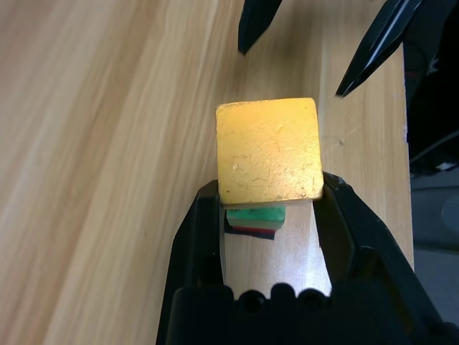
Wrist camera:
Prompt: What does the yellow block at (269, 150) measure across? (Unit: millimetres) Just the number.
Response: 40

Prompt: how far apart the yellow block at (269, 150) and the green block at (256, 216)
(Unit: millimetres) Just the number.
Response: 96

